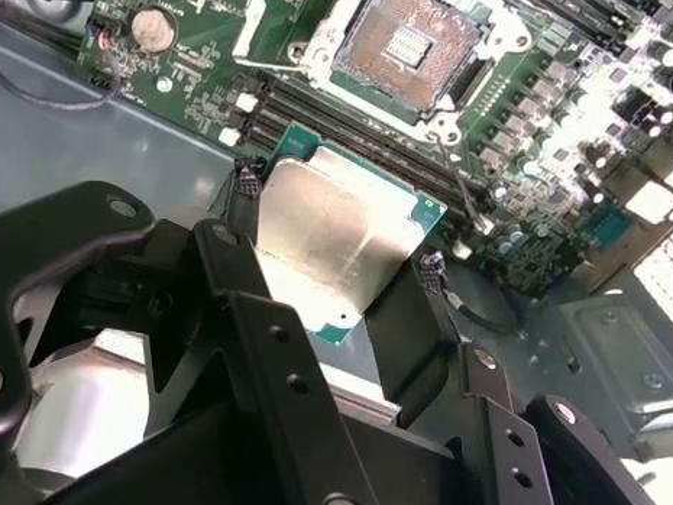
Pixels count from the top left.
Measure the spot at pixel column 196, row 35 to the spot at pixel column 201, row 165, straight line. Answer in centimeters. Answer in JSON.
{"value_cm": 6.3}

How much distance separates the camera from the spot at pixel column 489, row 128? Answer in centimeters. Answer in JSON.
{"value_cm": 31.3}

Give me the depth of the spot at pixel column 196, row 35. Answer in centimeters. Answer in JSON.
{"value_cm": 27.7}

what is distance between the spot at pixel column 489, row 128 and the spot at pixel column 339, row 207
Answer in centimeters. Answer in JSON.
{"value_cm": 19.3}

Need the closer of the spot at pixel column 560, row 175 and the spot at pixel column 339, row 207 to the camera. Answer in JSON.
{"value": "spot at pixel column 339, row 207"}

What depth does the camera see the spot at pixel column 607, row 350 at? Answer in centimeters. Answer in JSON.
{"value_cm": 28.7}

How far away does the spot at pixel column 201, row 165 sit from the point where this was shot? Answer in centimeters. Answer in JSON.
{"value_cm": 28.8}

